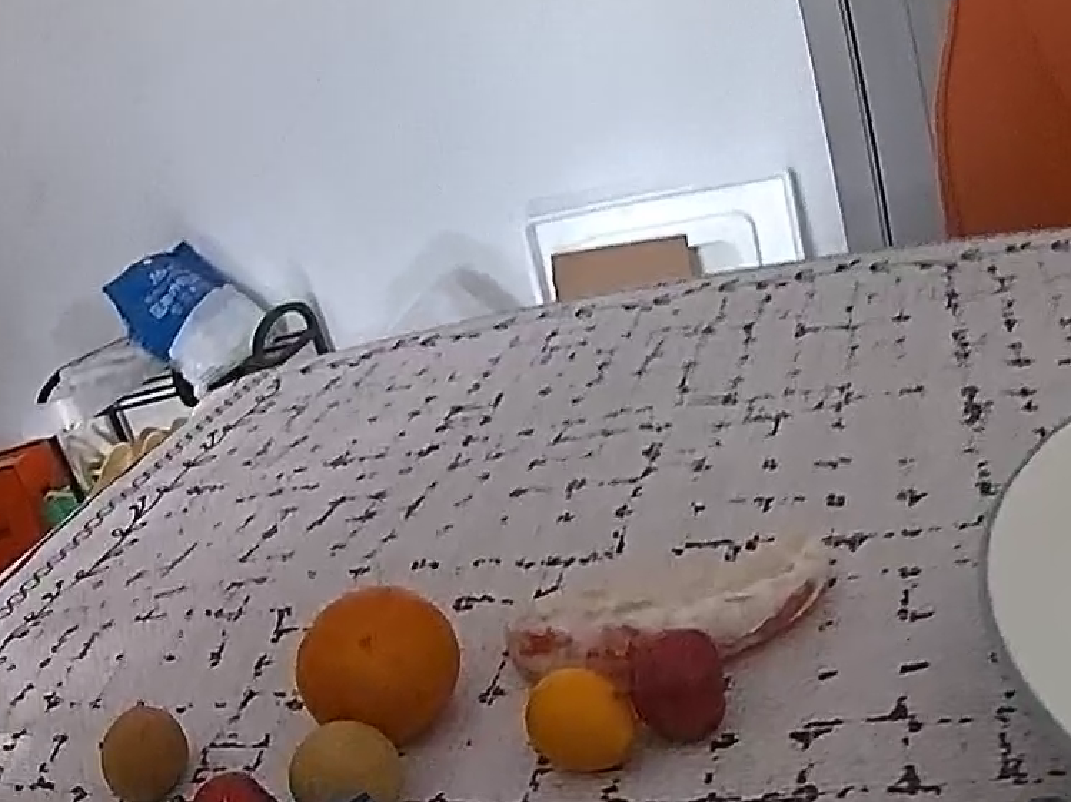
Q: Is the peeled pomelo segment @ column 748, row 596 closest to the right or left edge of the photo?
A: right
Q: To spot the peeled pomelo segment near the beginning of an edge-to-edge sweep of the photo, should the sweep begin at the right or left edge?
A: right
